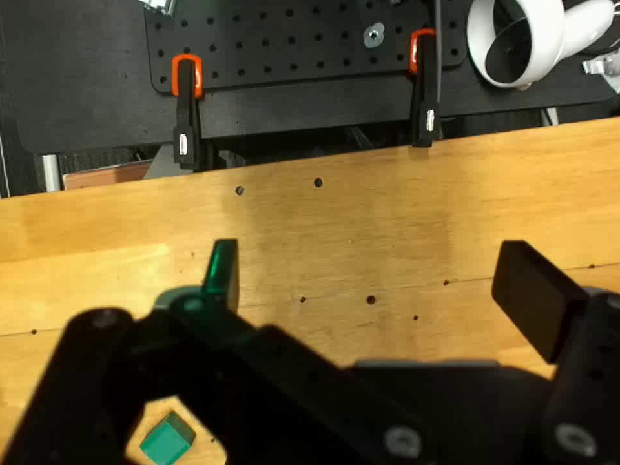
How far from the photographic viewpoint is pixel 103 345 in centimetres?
9.4

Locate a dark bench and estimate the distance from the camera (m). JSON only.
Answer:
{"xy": [88, 84], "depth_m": 0.526}

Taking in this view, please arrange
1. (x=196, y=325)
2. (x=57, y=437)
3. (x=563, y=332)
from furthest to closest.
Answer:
(x=563, y=332) > (x=196, y=325) > (x=57, y=437)

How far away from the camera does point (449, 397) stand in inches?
3.53

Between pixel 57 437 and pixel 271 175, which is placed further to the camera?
pixel 271 175

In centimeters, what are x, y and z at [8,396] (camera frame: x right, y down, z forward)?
(-34.5, 18.9, 52.5)

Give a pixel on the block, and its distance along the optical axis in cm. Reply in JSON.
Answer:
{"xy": [170, 441], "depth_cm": 50.4}

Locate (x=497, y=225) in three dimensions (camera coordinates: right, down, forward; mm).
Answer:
(200, -7, 519)

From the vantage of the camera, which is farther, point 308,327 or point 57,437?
point 308,327

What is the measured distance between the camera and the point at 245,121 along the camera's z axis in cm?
52.7

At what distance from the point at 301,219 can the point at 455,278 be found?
0.581 feet

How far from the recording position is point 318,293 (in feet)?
1.707

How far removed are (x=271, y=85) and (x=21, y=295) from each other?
1.212 ft

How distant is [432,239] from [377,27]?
23.7 cm

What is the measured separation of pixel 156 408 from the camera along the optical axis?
52.3 cm

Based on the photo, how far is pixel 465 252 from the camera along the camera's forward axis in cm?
51.9

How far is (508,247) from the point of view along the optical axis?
0.517 ft

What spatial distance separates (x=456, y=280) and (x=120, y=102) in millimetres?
421

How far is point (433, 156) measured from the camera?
519 millimetres
